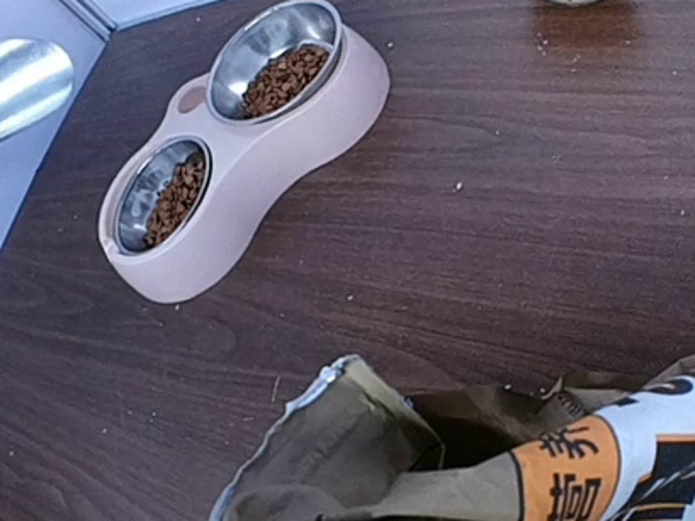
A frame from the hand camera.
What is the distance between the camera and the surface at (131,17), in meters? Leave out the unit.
0.802
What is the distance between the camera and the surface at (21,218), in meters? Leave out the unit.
0.672
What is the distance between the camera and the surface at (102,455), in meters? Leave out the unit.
0.440
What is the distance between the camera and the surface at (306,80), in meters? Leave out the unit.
0.474
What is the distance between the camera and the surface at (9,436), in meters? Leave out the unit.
0.504
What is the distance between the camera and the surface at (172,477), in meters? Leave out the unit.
0.401
